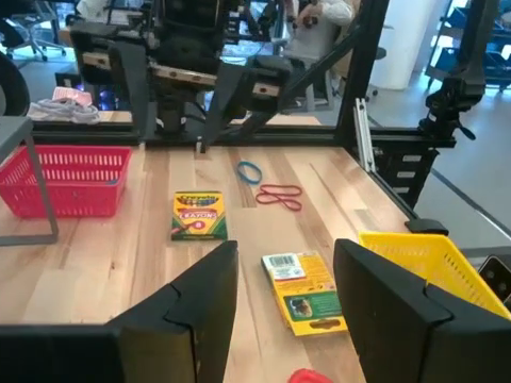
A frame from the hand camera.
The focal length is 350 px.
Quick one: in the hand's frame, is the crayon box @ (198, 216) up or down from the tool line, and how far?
5.2 in down
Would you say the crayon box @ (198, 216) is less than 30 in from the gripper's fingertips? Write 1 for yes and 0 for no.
1
